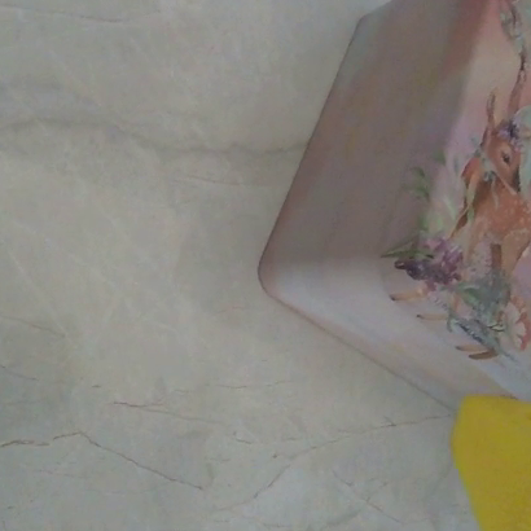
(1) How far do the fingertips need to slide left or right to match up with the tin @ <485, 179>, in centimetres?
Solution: 10.2 cm right
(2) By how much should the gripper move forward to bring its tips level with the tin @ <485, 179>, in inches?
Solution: about 3.9 in
